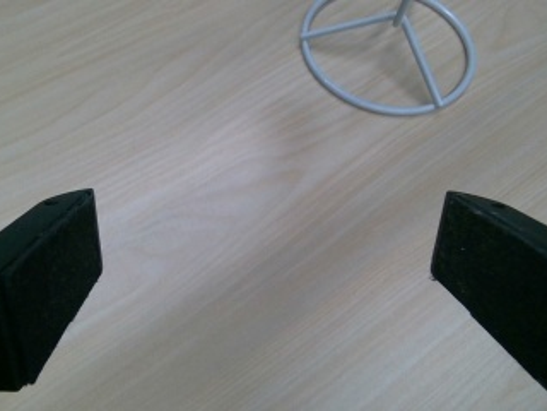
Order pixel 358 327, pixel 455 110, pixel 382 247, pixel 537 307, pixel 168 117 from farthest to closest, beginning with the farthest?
pixel 455 110
pixel 168 117
pixel 382 247
pixel 358 327
pixel 537 307

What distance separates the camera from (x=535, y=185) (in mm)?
271

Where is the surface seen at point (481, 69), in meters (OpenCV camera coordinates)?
(0.164, -0.108, 0.307)

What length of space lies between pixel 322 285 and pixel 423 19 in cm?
24.5

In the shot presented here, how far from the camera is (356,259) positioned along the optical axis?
0.777 feet

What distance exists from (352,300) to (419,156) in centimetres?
11.5

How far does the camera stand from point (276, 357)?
0.209m

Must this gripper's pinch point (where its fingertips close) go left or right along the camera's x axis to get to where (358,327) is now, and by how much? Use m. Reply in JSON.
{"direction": "right", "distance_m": 0.049}

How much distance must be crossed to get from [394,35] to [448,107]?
7.6 centimetres

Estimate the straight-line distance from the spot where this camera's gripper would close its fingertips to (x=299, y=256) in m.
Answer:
0.126

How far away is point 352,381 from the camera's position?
0.209 meters

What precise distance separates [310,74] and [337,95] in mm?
28

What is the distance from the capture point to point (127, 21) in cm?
29.5

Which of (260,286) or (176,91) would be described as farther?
(176,91)

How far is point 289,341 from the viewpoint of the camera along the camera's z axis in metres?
0.213

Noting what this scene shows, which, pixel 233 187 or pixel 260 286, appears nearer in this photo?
pixel 260 286

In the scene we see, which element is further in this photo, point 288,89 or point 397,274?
point 288,89

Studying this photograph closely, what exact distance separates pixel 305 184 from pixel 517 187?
0.147m

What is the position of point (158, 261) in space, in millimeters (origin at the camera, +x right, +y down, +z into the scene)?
(-71, 34, 223)

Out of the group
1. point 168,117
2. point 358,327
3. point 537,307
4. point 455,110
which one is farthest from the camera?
point 455,110

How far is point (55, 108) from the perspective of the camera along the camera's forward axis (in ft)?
0.841

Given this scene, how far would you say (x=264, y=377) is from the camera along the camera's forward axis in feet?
0.671

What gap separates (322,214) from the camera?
246 mm

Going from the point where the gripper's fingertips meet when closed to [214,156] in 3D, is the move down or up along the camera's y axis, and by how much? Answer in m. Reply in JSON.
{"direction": "up", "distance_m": 0.036}

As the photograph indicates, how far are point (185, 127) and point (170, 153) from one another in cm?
2.3

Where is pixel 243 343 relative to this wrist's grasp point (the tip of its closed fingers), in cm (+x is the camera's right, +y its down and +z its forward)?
(-1.7, 7.6, 9.8)

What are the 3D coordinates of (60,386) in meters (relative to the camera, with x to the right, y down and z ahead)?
(-0.115, 0.098, 0.191)
